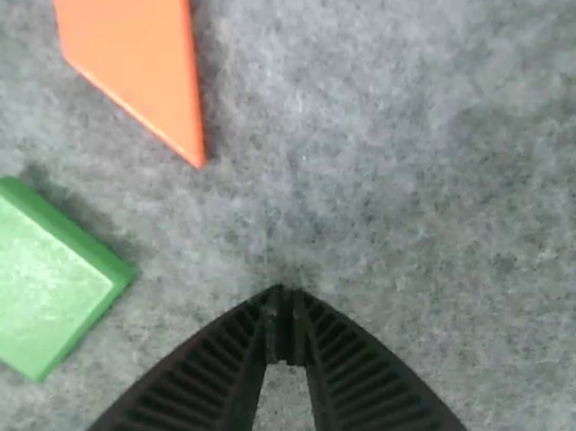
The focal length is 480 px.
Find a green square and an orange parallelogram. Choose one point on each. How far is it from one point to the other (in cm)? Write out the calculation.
Green square: at (46, 279), depth ≈ 10.8 cm
Orange parallelogram: at (125, 32), depth ≈ 9.8 cm
Difference across the image ≈ 5.6 cm
Depth difference = 10.8 − 9.8 = 1.0 cm
Straight-line distance = √(difference across the image² + depth difference²) = √(5.6² + 1.0²) = 5.7 cm
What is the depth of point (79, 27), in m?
0.098
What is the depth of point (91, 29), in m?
0.098
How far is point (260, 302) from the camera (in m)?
0.114
